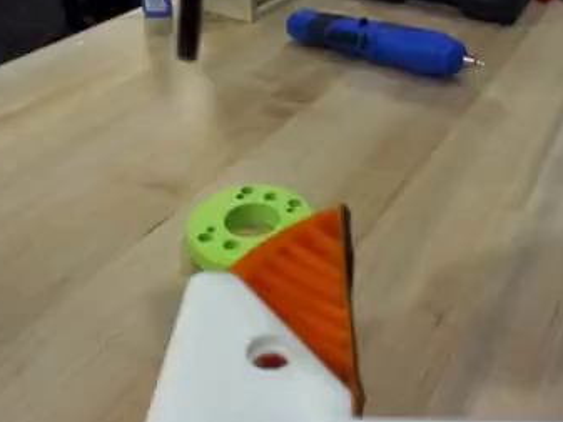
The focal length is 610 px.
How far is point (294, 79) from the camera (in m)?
0.641
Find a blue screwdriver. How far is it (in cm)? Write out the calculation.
Position in the image: (420, 50)
Endpoints: (287, 28), (480, 61)
Size in the image = √((480 - 287)² + (61 - 28)²) = 196 px
Actual size ≈ 22.1 cm
Distance = focal length · actual size / size in the image = 610 · 22.1 / 196 = 68.8 cm
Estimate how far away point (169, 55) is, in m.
0.674
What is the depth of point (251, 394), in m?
0.140
